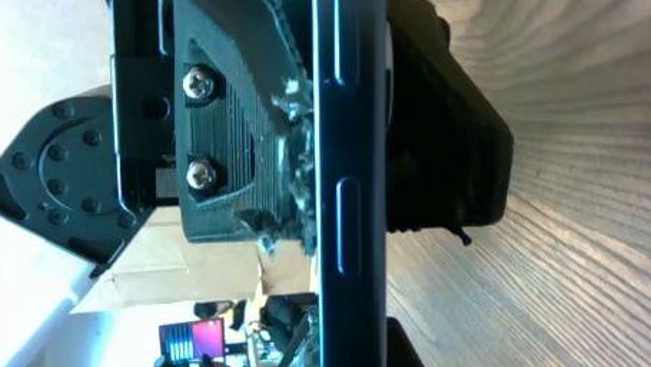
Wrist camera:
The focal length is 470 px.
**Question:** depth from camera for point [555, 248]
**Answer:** 25.2 cm

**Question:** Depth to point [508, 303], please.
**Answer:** 29.9 cm

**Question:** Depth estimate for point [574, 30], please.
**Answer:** 23.0 cm

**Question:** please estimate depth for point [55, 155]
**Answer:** 18.4 cm

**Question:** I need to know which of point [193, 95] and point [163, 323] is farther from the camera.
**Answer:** Point [163, 323]

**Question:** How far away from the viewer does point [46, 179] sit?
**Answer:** 18.4 cm

